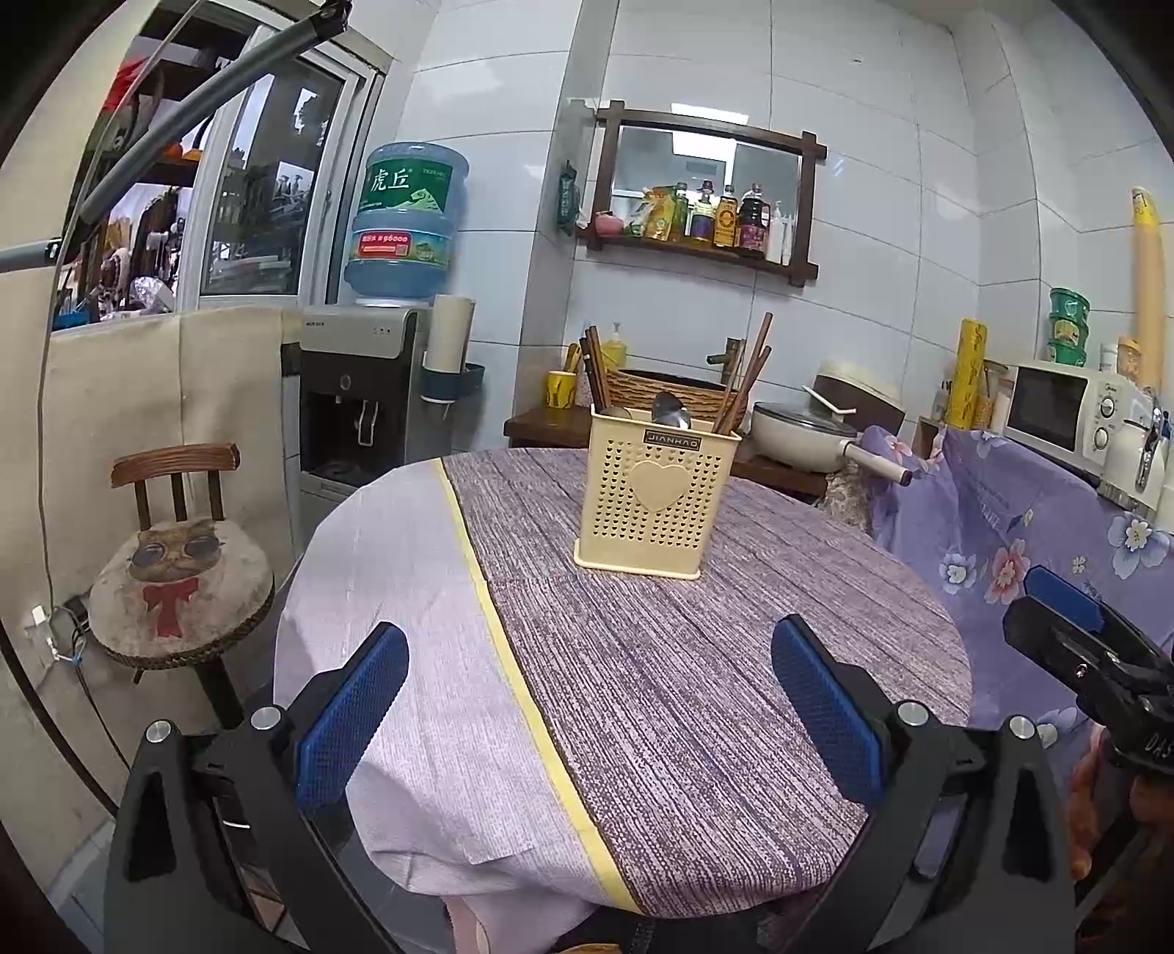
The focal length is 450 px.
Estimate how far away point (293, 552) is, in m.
1.010
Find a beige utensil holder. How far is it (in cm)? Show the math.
Position in the image: (654, 481)
Edge pixels: (586, 484), (718, 502)
Span in the image = sqrt((718 - 586)^2 + (502 - 484)^2) = 133 px
Physical span: about 12.9 cm
Distance from the camera = focal length * physical span / span in the image = 450 * 12.9 / 133 = 43.6 cm
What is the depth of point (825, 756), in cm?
7.2
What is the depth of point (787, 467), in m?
1.014
